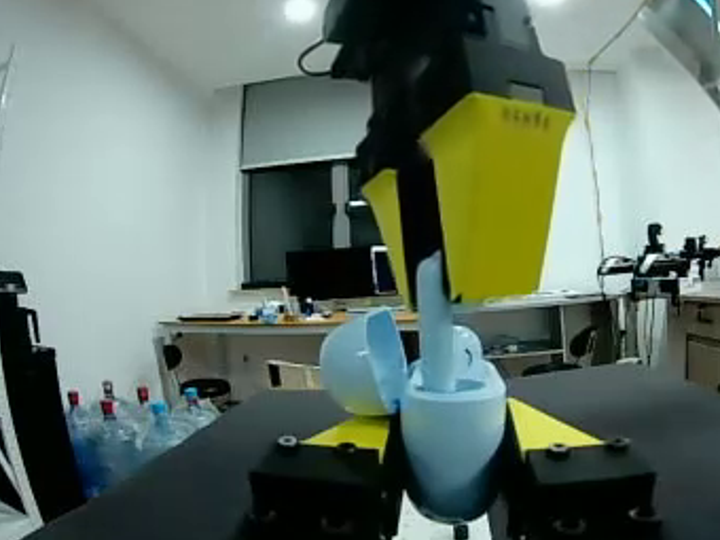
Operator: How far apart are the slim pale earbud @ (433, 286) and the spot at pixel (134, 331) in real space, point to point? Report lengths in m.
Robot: 2.69 metres
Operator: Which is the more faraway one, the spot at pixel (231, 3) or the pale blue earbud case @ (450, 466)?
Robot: the spot at pixel (231, 3)
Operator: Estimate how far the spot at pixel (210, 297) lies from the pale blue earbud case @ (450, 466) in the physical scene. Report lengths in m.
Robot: 3.37 metres
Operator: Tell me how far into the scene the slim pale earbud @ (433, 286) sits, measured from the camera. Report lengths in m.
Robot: 0.09 metres
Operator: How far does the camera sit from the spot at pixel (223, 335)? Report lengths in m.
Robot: 3.17 metres
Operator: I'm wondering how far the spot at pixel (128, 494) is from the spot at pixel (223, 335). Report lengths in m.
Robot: 2.95 metres
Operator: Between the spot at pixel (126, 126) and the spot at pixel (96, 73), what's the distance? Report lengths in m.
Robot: 0.40 metres
